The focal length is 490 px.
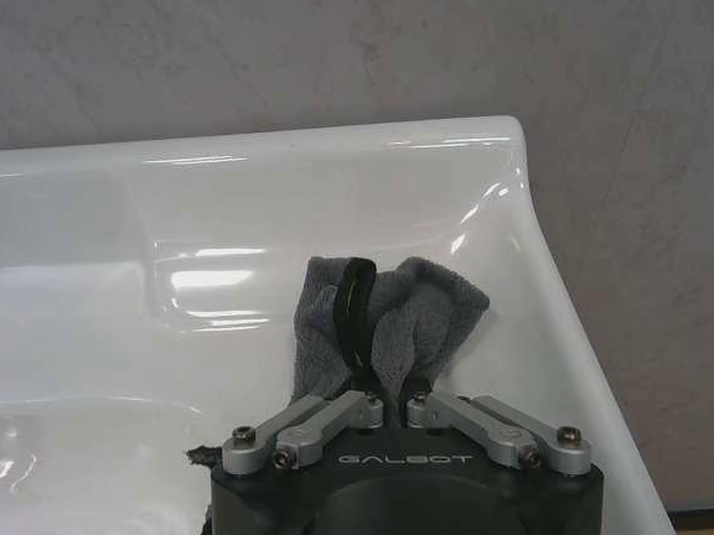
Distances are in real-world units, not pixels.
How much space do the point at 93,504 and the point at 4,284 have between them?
0.483 ft

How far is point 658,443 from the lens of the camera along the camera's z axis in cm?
61.9

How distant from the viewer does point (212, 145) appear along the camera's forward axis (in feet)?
0.847

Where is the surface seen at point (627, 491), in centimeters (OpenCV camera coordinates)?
(8.7, 7.2, 14.8)

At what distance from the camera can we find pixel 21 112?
25.3 cm

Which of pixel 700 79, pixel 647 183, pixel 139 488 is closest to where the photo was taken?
pixel 139 488

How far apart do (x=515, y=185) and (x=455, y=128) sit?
0.045 meters

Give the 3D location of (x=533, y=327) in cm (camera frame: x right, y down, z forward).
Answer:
(7.5, 2.6, 20.2)

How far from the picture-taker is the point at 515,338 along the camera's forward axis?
0.678 feet

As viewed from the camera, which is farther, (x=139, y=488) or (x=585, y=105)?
(x=585, y=105)

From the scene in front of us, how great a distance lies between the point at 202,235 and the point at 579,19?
0.735 feet

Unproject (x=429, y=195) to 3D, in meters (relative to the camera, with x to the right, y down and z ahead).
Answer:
(0.039, -0.039, 0.255)

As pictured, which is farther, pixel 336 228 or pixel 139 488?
pixel 336 228

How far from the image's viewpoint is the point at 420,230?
0.851 feet

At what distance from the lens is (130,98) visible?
25.1 centimetres

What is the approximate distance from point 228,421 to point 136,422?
48 millimetres

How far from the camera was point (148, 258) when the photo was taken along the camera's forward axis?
27.3 centimetres

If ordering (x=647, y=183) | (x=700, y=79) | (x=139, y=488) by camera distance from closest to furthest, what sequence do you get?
(x=139, y=488), (x=700, y=79), (x=647, y=183)

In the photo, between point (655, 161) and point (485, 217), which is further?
point (655, 161)

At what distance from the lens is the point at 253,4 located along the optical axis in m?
0.222

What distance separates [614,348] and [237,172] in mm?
378

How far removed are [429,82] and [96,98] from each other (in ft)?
0.573

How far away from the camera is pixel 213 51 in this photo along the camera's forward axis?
9.28 inches
